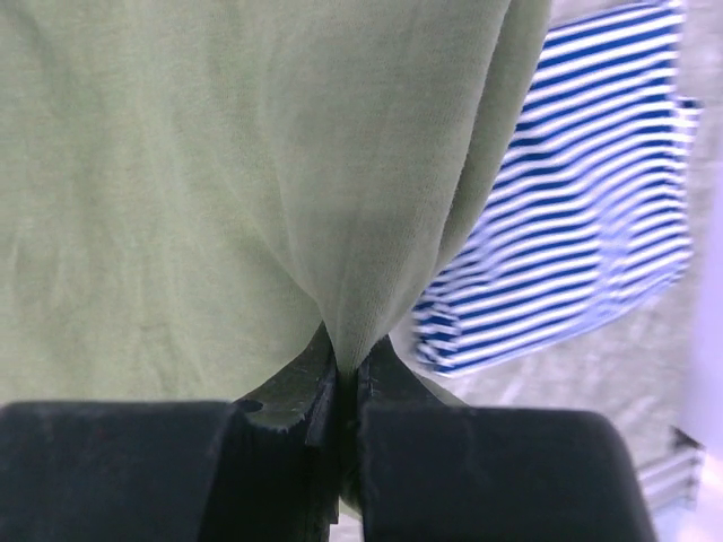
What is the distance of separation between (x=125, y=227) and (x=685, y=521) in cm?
62.7

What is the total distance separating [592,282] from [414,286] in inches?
8.26

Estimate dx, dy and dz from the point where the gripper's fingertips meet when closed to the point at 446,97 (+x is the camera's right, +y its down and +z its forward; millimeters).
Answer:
(32, -79, 8)

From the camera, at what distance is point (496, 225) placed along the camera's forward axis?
0.26 metres

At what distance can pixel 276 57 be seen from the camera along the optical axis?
0.18 m

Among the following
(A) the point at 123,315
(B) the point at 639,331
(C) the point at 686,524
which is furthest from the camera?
(C) the point at 686,524

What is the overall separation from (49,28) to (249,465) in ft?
0.72

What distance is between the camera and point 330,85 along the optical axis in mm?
172

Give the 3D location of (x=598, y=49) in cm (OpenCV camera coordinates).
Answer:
(12.8, -12.4, 24.7)

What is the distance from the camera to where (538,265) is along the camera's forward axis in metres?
0.28

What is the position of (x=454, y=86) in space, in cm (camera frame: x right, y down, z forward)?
(3.0, -6.5, 15.7)

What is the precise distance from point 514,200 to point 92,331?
23.6cm

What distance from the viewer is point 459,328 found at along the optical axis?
27.5 cm

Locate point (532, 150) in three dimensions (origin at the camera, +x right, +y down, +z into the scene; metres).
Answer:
(0.092, -0.067, 0.251)

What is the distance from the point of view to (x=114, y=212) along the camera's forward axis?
20.5 centimetres

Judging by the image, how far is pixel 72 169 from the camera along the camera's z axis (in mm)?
198

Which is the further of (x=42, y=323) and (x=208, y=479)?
(x=42, y=323)

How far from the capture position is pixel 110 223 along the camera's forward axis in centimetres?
20.6

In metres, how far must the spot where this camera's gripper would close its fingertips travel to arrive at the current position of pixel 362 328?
0.03

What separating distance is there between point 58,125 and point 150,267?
0.07m

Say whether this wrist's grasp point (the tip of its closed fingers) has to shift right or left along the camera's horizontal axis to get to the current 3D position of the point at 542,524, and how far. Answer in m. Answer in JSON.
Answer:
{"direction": "right", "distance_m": 0.017}

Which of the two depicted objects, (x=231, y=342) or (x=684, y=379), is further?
(x=684, y=379)

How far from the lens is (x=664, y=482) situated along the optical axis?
1.496 ft

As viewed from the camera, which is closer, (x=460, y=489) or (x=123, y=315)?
(x=460, y=489)

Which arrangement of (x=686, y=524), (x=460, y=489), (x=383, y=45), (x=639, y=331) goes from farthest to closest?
1. (x=686, y=524)
2. (x=639, y=331)
3. (x=383, y=45)
4. (x=460, y=489)

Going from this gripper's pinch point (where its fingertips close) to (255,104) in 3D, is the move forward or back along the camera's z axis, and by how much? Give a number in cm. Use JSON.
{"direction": "forward", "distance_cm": 3.9}

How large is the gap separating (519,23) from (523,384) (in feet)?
0.85
